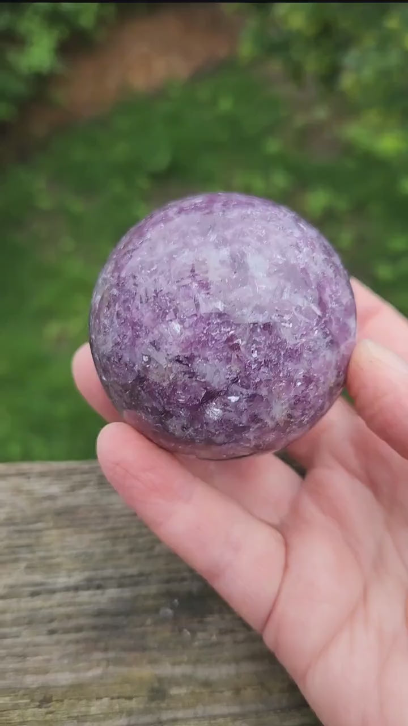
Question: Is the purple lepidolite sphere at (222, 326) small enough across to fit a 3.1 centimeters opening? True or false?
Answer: False.

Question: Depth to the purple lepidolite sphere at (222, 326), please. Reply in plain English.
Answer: The range from the camera to the purple lepidolite sphere at (222, 326) is 244 millimeters.

